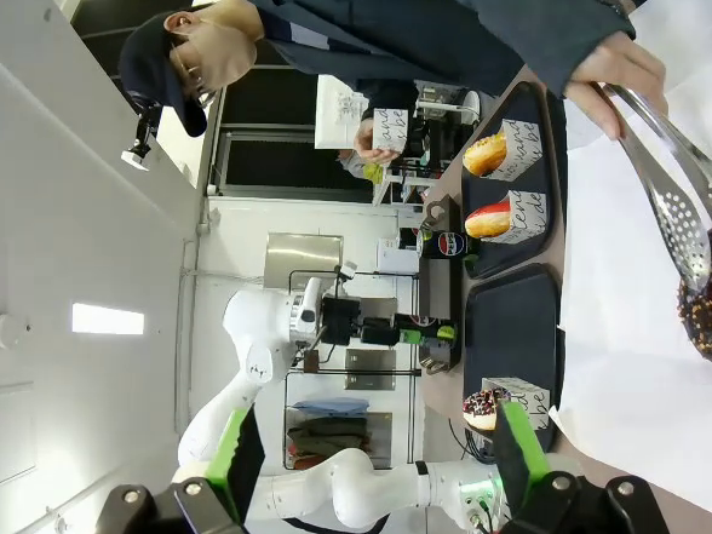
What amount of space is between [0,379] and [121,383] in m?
1.217

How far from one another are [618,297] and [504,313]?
0.924 feet

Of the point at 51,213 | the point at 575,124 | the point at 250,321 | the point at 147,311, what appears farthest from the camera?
the point at 147,311

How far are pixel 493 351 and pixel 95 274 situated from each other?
2.526 m

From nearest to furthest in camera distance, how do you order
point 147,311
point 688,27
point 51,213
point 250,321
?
point 688,27 → point 250,321 → point 51,213 → point 147,311

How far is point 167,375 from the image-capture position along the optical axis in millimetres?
3475

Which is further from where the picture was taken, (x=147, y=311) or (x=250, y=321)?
(x=147, y=311)

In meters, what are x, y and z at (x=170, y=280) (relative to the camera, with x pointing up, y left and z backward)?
(-0.101, 1.577, -3.529)

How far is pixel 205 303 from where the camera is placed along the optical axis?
13.370 ft

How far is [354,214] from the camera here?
4.150 meters

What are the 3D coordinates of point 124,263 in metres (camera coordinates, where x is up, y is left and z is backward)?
(0.040, 1.595, -2.761)

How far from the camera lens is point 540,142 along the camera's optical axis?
517 millimetres

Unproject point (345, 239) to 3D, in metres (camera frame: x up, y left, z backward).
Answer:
(0.263, 0.097, -4.142)

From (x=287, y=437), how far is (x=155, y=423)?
1.278 meters

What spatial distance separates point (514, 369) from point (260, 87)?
4232 mm

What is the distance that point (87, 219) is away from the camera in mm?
2282

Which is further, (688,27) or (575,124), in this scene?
(575,124)

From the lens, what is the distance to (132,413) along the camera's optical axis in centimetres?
282.8

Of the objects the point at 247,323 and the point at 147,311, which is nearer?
the point at 247,323

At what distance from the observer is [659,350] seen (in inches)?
11.48

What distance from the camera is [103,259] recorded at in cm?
249.5

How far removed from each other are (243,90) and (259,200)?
117.6 centimetres

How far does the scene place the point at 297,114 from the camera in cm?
415.9
